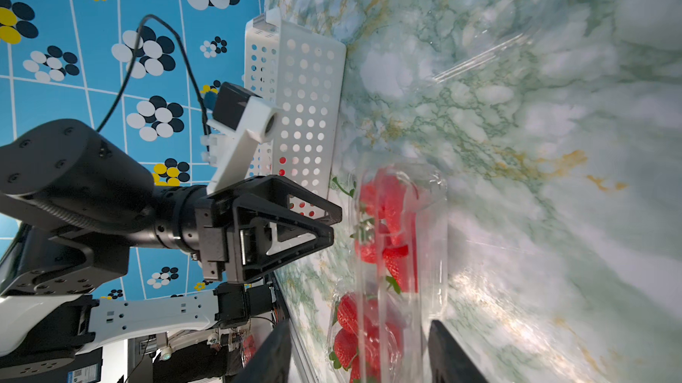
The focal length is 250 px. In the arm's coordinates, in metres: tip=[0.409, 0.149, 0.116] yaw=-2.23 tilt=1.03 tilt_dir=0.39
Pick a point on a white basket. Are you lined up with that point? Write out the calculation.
White basket: at (293, 59)
Spot straight below the gripper: (495, 277)
Offset right in the picture ≈ -0.174 m
Offset up in the picture ≈ 0.172 m
Picture right, in the arm's axes = (cos(yaw), sin(yaw)) = (cos(-2.23), sin(-2.23)) = (-0.612, -0.790)
Picture up, in the arm's axes = (-sin(yaw), cos(yaw)) = (0.790, -0.612)
Move = offset right × picture right + offset up × picture up = -0.174 × (-0.612, -0.790) + 0.172 × (0.790, -0.612) = (0.242, 0.032) m
Goal = tip + move = (0.409, 0.149) + (0.242, 0.032) = (0.651, 0.181) m
Distance to move = √(0.242² + 0.032²) = 0.244 m
Lined up (within 0.02 m)? 0.244 ≥ 0.02, so no
